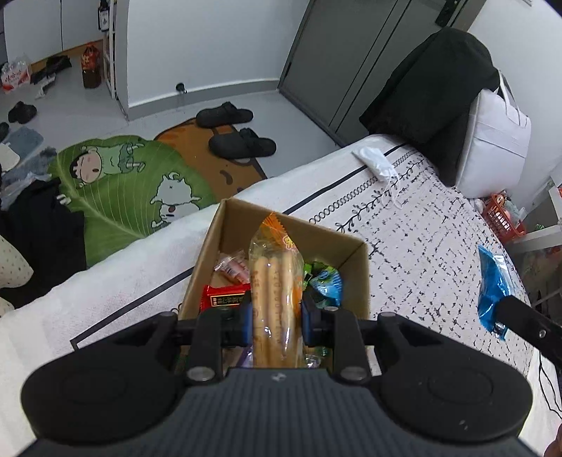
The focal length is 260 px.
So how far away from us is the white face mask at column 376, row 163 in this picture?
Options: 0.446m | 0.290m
0.446m

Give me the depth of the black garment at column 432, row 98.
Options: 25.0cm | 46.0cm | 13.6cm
46.0cm

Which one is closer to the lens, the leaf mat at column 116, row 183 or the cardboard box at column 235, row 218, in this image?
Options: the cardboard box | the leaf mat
the cardboard box

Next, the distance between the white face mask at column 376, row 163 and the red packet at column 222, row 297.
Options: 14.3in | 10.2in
14.3in

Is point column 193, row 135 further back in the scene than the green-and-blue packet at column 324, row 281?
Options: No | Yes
Yes

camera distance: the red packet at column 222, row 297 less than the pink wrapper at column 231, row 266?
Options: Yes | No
Yes

